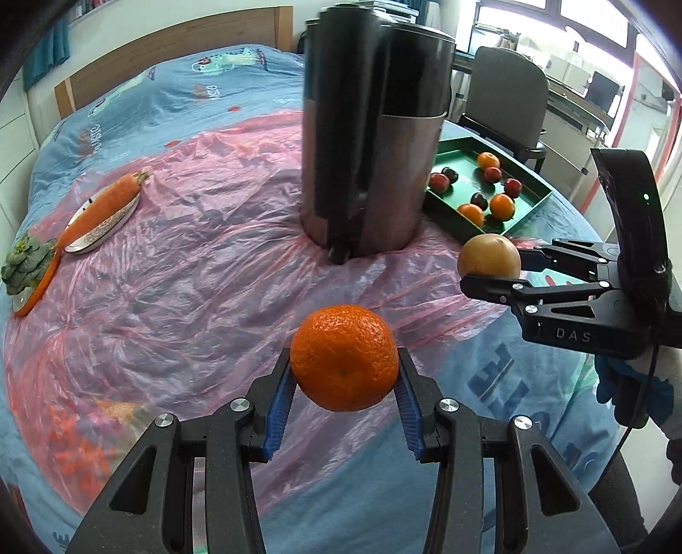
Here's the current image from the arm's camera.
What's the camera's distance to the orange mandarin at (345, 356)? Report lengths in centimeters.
9.1 centimeters

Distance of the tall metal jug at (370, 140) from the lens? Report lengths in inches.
6.9 inches

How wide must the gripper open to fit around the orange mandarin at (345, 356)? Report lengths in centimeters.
4.3 centimeters

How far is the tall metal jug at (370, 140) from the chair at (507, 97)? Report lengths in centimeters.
119.4 centimeters

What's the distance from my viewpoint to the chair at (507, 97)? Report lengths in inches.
30.1 inches

